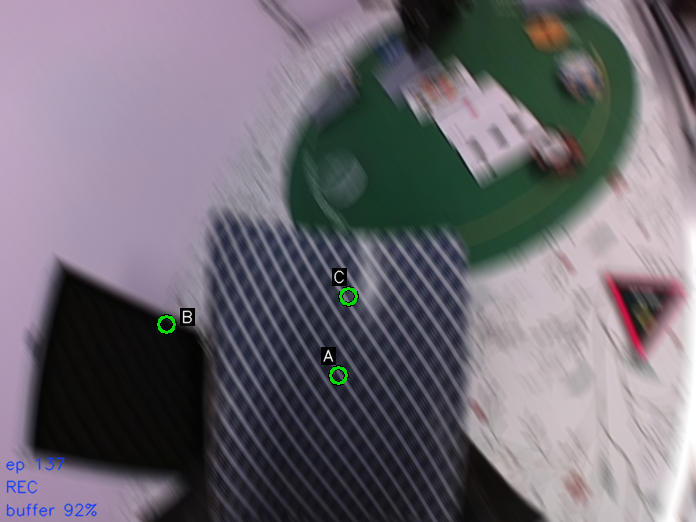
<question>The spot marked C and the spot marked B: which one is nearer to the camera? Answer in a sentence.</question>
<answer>It's the spot marked C.</answer>
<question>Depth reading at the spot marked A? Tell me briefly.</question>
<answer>Maybe 0.071 m.</answer>
